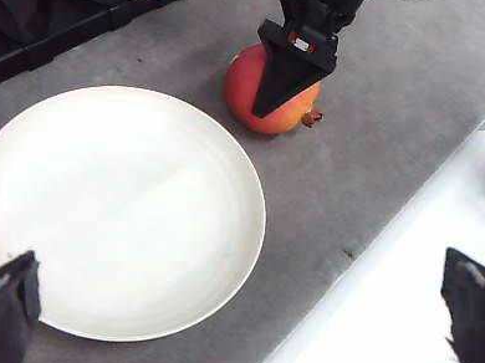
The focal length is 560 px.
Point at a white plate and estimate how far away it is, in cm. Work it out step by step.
Position in the image: (133, 197)
Edge pixels: (17, 116), (220, 306)
Size in pixels = √((220 − 17)² + (306 − 116)²) = 278 px
True size ≈ 20.1 cm
Depth = focal length × true size ÷ size in pixels = 560 × 20.1 ÷ 278 = 40.5 cm
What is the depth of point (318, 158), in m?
0.505
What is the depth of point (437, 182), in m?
0.526
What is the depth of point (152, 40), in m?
0.541
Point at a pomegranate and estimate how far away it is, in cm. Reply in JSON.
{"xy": [244, 75], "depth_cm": 46.8}
